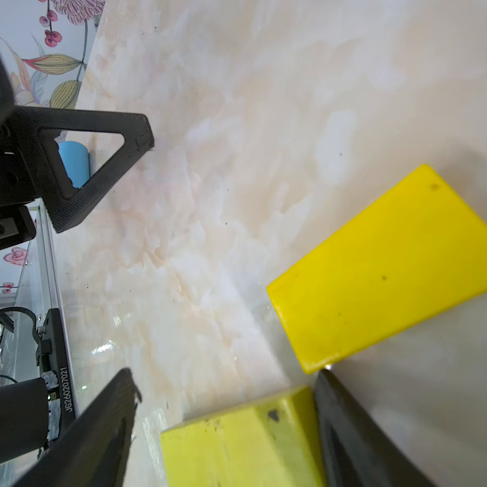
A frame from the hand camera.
Query: Which is nearer the gripper: the greenish-yellow block at [240, 438], or the bright yellow block at [391, 269]?
Result: The greenish-yellow block.
